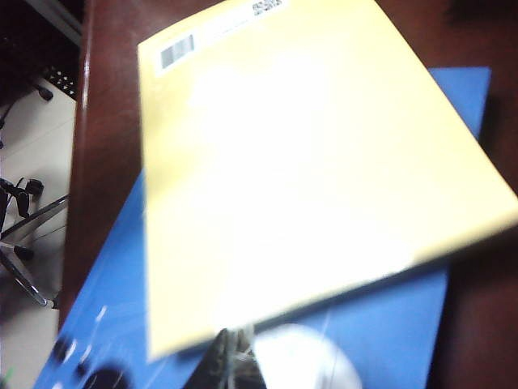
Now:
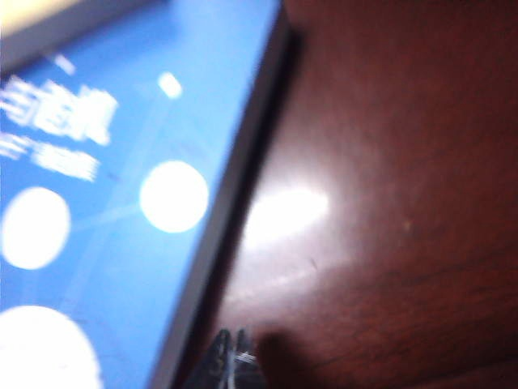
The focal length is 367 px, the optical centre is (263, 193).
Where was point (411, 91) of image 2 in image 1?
out of view
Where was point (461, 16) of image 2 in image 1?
out of view
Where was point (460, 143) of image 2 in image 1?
out of view
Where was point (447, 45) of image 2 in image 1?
out of view
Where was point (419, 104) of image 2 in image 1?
out of view
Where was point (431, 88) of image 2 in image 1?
out of view
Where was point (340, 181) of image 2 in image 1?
out of view
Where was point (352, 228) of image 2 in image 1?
out of view
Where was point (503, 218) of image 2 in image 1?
out of view
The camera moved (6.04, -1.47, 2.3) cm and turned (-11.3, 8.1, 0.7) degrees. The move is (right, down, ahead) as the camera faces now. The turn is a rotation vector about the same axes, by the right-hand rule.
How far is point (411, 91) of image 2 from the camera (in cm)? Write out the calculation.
In image 1: out of view, so can't triangulate
Depth by eye ~ 11.6 cm
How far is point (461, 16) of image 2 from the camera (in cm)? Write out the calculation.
In image 1: out of view, so can't triangulate
Depth by eye ~ 11.7 cm
